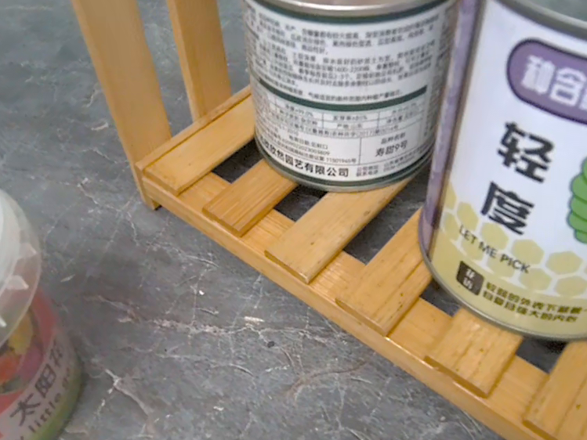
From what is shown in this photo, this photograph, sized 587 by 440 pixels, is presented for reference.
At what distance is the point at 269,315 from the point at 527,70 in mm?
113

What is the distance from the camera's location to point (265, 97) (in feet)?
0.645

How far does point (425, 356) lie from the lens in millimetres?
154

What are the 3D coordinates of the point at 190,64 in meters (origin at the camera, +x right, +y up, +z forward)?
(-0.041, 0.056, 0.222)

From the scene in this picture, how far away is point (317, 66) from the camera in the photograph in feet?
0.575

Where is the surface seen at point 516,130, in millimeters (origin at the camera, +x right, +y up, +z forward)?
(50, 18, 123)

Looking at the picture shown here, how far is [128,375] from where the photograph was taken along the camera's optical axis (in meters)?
0.176

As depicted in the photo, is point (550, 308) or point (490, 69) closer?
point (490, 69)

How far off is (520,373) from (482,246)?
0.038 m

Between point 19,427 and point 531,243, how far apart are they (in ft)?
0.490

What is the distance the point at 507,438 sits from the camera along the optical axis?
0.475ft

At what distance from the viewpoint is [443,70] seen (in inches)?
7.52

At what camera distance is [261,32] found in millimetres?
182

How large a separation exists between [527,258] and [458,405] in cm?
4.6

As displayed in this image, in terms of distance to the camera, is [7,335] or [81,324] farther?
[81,324]

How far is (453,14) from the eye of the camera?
0.578 ft

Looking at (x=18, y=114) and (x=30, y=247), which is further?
(x=18, y=114)

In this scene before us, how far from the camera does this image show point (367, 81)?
0.575 feet

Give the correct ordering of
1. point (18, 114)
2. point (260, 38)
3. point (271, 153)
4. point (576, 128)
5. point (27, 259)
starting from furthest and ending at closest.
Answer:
point (18, 114) > point (271, 153) > point (260, 38) > point (27, 259) > point (576, 128)

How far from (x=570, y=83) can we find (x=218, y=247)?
0.140 meters

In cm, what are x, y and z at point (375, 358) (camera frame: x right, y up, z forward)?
(2.8, -4.5, 17.6)

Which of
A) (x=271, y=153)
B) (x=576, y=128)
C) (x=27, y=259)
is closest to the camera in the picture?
(x=576, y=128)

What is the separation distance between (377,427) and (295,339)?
0.041 metres
